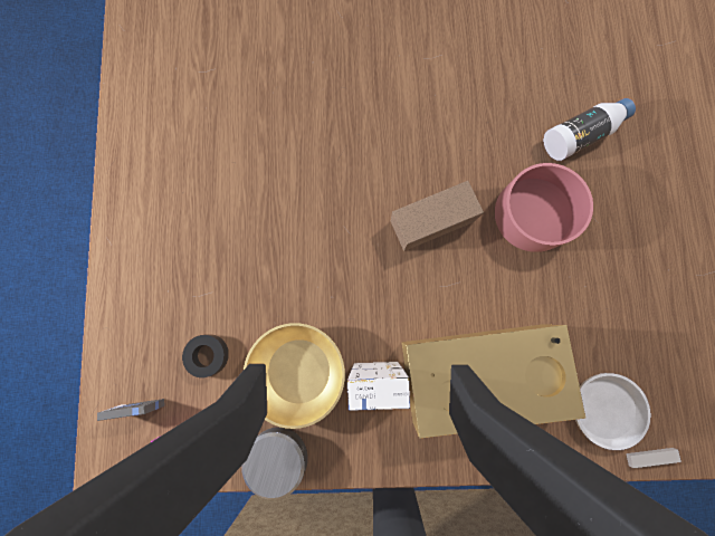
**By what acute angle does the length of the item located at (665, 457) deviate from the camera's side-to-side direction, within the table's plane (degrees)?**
Roughly 8 deg

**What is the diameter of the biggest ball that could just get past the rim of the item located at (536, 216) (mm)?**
Roughly 110 mm

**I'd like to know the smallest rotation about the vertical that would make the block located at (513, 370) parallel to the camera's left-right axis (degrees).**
Roughly 7 deg

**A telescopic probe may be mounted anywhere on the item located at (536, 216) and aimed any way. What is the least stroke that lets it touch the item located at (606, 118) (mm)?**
Roughly 28 mm

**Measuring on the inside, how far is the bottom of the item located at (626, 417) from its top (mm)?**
Roughly 14 mm

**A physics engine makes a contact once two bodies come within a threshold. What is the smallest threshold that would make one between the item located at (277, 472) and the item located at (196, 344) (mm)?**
Roughly 107 mm

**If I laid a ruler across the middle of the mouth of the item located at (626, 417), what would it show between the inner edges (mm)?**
Roughly 93 mm

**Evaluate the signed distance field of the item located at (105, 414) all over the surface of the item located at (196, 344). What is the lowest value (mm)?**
Roughly 58 mm

